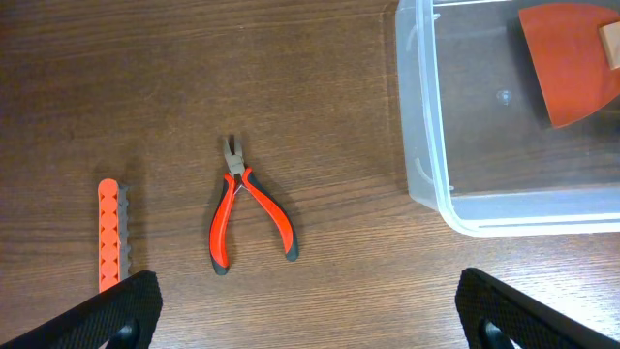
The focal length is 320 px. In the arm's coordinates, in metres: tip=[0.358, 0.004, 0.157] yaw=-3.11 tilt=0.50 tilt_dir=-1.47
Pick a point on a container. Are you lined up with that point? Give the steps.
Container: at (515, 177)
Going straight down, the gripper lands at: (318, 224)
Error right in the image ≈ 0.164 m
Error up in the image ≈ 0.039 m
Image right, in the arm's axes = (cos(yaw), sin(yaw)) = (cos(-3.11), sin(-3.11)) = (-1.000, -0.032)
Image up, in the arm's axes = (-sin(yaw), cos(yaw)) = (0.032, -1.000)
Move = error right × image right + error up × image up = 0.164 × (-1.000, -0.032) + 0.039 × (0.032, -1.000) = (-0.163, -0.044) m
Target = tip + move = (0.358, 0.004) + (-0.163, -0.044) = (0.195, -0.040) m
Distance to move = √((-0.163)² + (-0.044)²) = 0.169 m
Lined up (within 0.02 m)? 0.169 ≥ 0.02, so no
